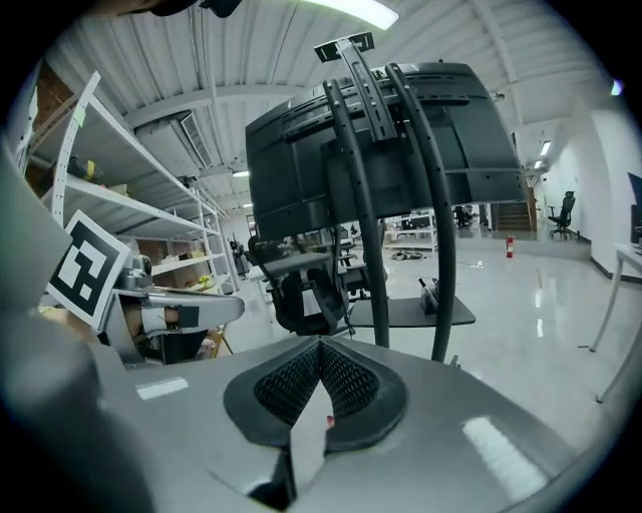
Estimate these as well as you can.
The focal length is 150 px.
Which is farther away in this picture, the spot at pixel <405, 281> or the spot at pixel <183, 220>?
the spot at pixel <405, 281>
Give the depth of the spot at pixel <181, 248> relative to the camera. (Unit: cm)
209 cm
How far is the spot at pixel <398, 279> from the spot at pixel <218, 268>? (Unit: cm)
353 cm
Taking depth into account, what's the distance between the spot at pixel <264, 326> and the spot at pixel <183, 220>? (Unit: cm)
155 cm
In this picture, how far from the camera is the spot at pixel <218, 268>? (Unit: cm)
286 cm
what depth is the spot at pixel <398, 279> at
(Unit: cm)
245 cm
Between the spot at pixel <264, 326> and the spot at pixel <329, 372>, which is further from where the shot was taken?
the spot at pixel <264, 326>
